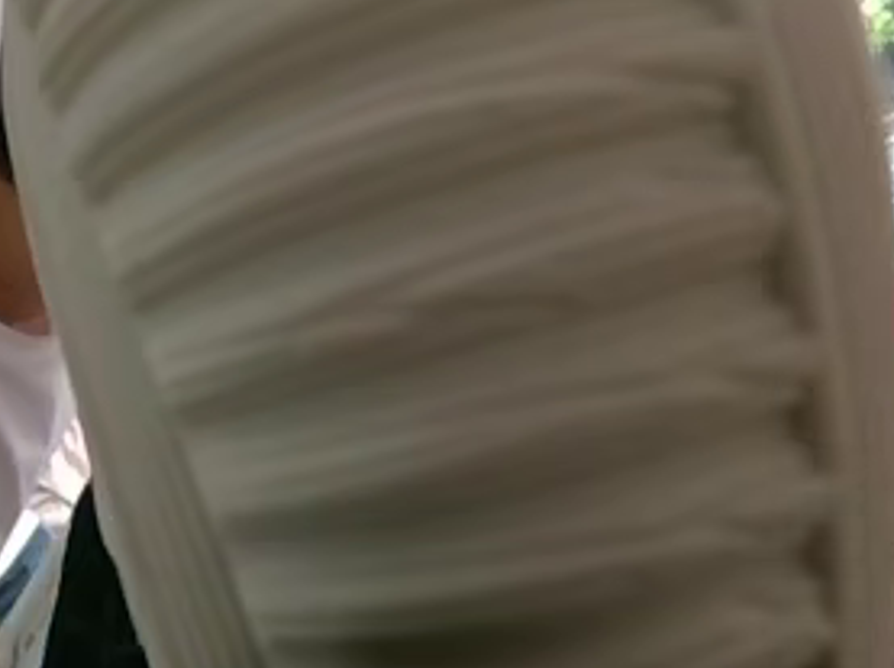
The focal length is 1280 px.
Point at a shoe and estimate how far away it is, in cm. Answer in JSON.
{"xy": [447, 88], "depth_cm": 7.5}
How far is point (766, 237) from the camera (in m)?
0.076
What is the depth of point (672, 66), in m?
0.074
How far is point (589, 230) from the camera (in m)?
0.074
